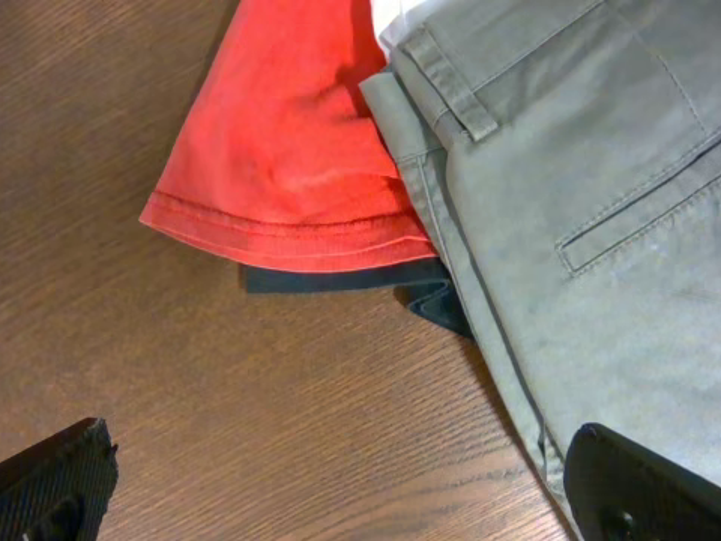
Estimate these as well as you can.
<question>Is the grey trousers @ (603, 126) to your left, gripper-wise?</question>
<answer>no</answer>
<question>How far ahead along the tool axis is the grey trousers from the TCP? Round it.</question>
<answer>roughly 12 centimetres</answer>
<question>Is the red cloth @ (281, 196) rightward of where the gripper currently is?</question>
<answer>no</answer>
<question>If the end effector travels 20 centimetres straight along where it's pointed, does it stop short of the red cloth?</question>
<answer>no</answer>
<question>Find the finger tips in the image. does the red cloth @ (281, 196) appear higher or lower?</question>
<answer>higher</answer>
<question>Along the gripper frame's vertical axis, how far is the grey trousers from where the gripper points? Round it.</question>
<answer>4 centimetres up</answer>
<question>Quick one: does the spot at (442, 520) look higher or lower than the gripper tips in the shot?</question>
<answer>lower</answer>
